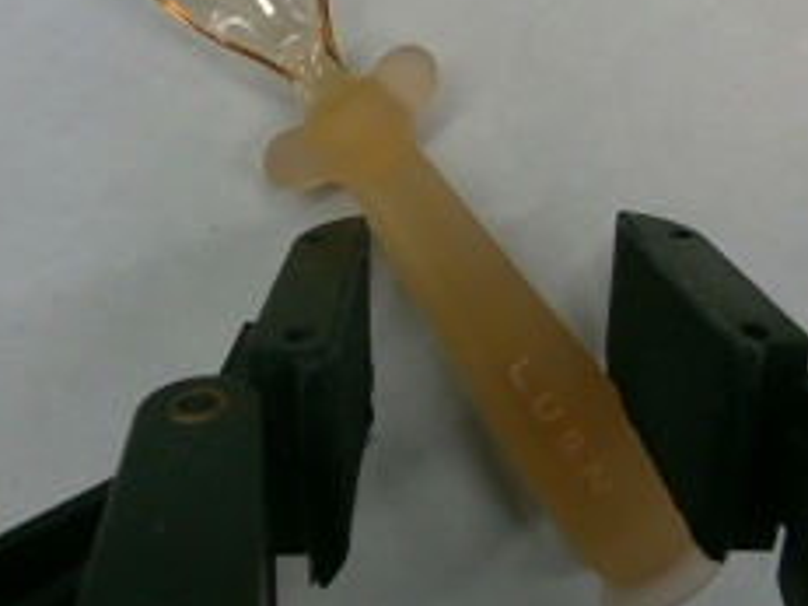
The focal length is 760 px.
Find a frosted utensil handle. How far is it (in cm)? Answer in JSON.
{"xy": [540, 390], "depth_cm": 8.9}
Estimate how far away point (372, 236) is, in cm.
9.8
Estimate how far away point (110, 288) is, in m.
0.107
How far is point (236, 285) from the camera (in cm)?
10.9
